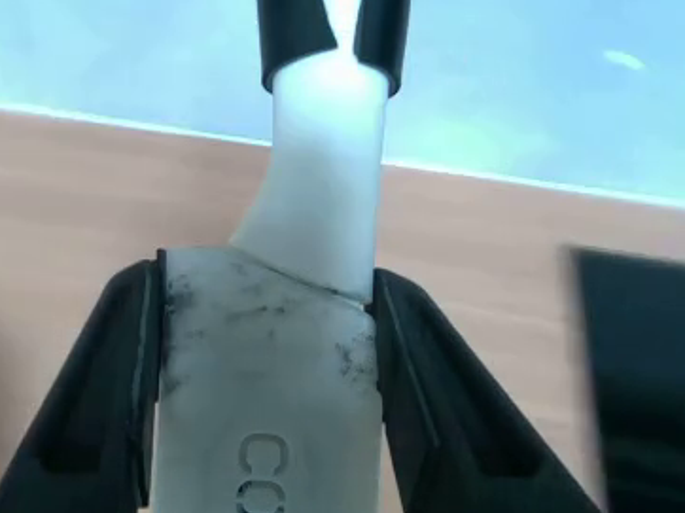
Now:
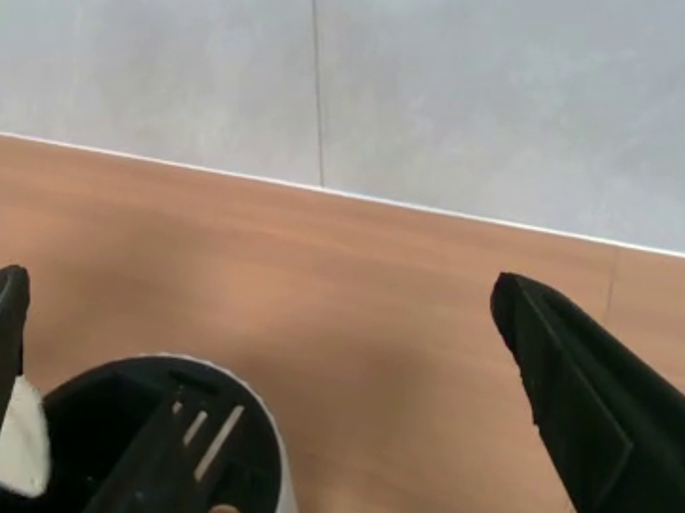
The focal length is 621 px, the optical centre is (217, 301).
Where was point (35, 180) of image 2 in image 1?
out of view
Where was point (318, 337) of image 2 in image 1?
[25, 306]
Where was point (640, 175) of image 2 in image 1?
hidden
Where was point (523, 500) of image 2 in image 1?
hidden
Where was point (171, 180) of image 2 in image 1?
out of view
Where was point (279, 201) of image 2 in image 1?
out of view
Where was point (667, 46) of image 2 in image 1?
out of view
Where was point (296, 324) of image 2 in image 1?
out of view
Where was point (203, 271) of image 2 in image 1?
out of view
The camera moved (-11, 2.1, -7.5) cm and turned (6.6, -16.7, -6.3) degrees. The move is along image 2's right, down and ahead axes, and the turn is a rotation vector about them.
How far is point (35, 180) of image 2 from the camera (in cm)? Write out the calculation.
Same point in image 1: out of view, so can't triangulate
Estimated depth ≈ 90.4 cm
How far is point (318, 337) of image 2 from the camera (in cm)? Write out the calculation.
Same point in image 1: (25, 306)
Lens distortion: small
With the camera's turn undone = (25, 306) rotated by (-6.6, 16.7, 6.3) degrees = (208, 366)
Parallax in x = 208 − 318 = -110 px
Pixels from centre = 208 − 217 = -9 px
Depth = (focal length × move right − pixels from centre × move ahead) ÷ parallax = (621 × (-11) − (-9) × (-7.5)) ÷ (-110) = (-6831 − 67.5) ÷ (-110) = -6898.5 ÷ (-110) = 62.7 cm
